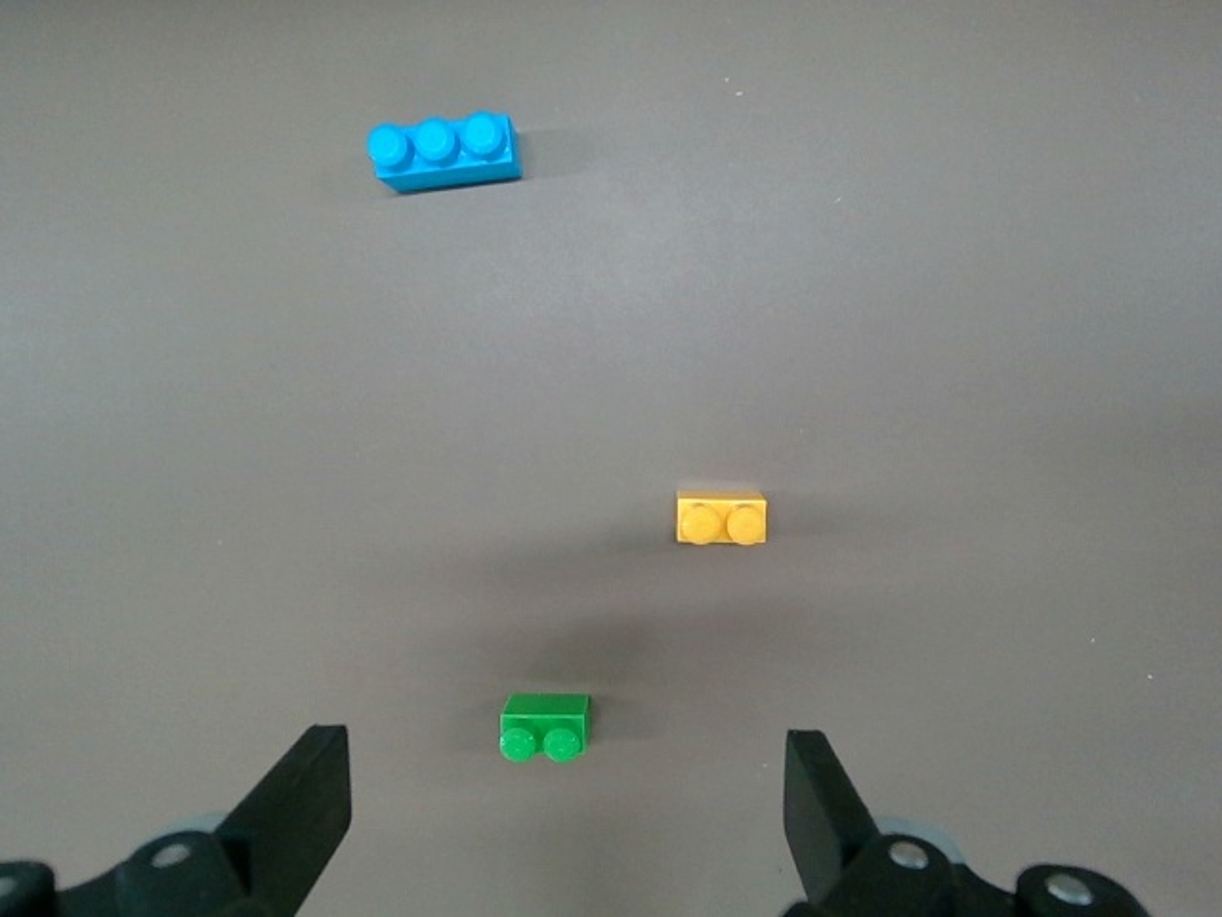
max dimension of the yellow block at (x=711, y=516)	6.1 cm.
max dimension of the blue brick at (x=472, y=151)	9.5 cm.
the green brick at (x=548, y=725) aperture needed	6.5 cm.
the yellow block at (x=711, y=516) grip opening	3.7 cm.
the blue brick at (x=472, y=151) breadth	4.6 cm.
